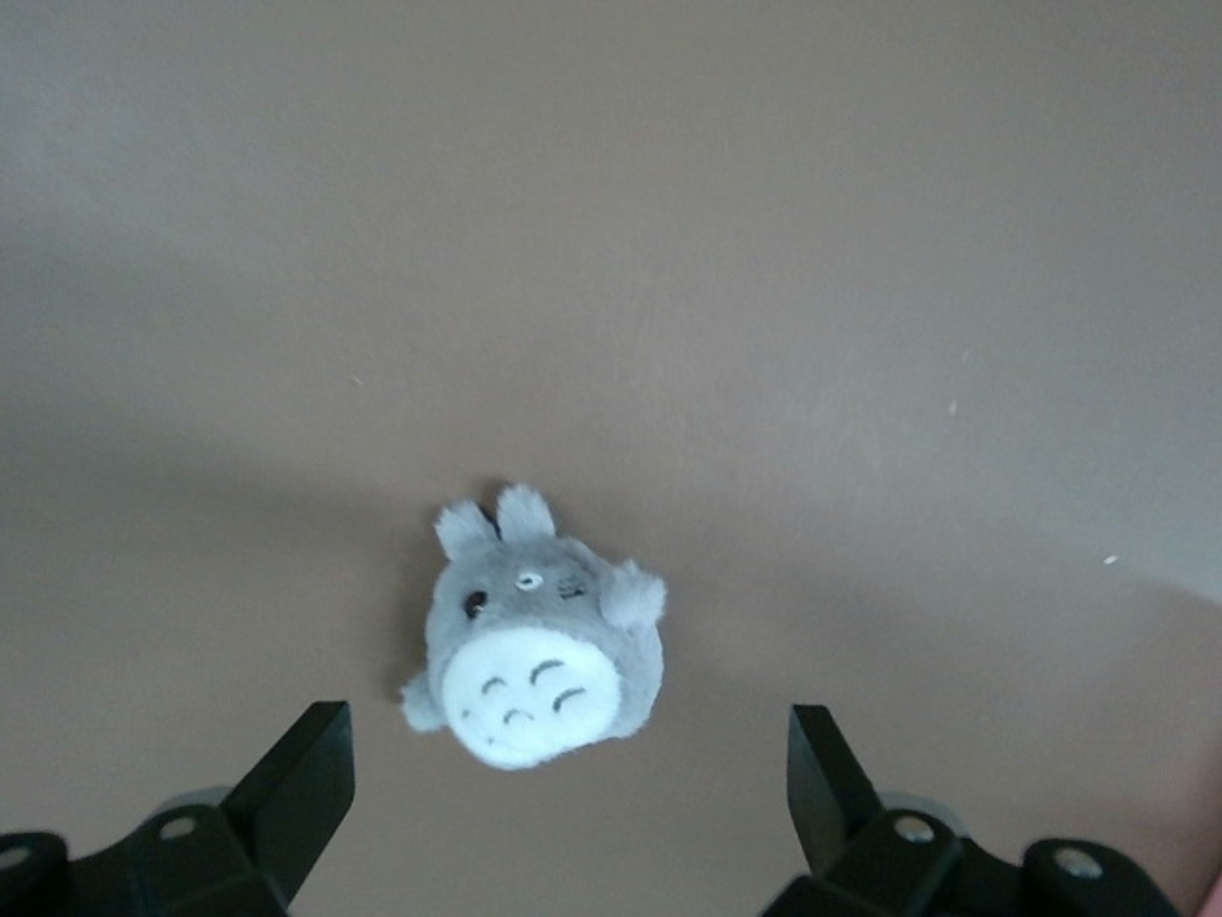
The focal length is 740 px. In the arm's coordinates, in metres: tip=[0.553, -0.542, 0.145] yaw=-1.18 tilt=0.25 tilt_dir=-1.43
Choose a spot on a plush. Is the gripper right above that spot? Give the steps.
Plush: pixel (545, 650)
Spot straight below the gripper: (527, 628)
Gap right in the image: about 0.005 m
Gap up in the image: about -0.006 m
Image right, in the arm's axes = (cos(yaw), sin(yaw)) = (cos(-1.18), sin(-1.18)) = (0.381, -0.925)
Image up, in the arm's axes = (-sin(yaw), cos(yaw)) = (0.925, 0.381)
Move = gap right * image right + gap up * image up = 0.005 * (0.381, -0.925) + (-0.006) * (0.925, 0.381) = (-0.004, -0.007) m
Target = tip + move = (0.553, -0.542) + (-0.004, -0.007) = (0.549, -0.549) m
Distance to move = sqrt((-0.004)^2 + (-0.007)^2) = 0.008 m
Lined up (within 0.02 m)? 0.008 < 0.02, so yes
